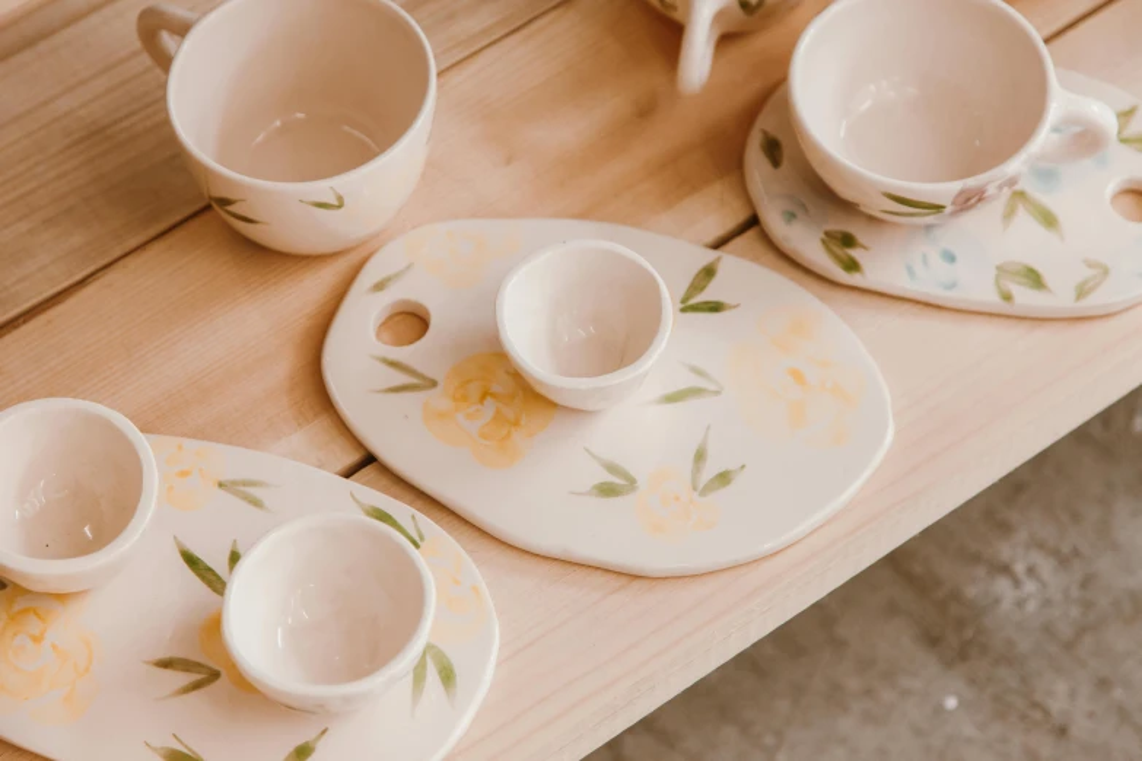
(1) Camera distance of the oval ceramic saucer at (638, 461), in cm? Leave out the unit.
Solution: 78.6
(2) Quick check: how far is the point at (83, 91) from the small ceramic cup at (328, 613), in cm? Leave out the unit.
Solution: 28.6
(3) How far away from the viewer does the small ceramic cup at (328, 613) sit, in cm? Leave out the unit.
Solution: 75.2
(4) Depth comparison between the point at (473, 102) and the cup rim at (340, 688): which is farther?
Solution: point at (473, 102)
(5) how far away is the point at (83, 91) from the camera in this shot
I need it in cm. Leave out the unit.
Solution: 88.1
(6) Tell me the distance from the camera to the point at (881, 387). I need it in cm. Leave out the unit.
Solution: 80.1
